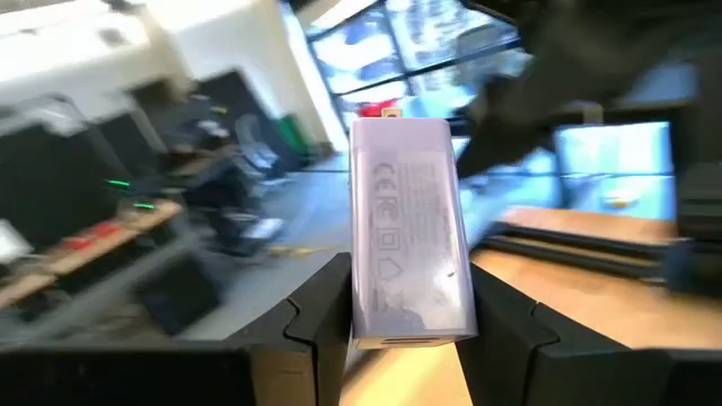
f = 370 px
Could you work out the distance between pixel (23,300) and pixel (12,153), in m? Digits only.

1.11

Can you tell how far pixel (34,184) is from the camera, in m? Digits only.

2.70

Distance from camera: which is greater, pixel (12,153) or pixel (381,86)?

pixel (381,86)

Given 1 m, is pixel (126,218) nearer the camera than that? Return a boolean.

False

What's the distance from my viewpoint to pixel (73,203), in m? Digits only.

2.85

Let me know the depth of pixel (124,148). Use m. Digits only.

3.18

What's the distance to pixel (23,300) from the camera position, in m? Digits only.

2.33

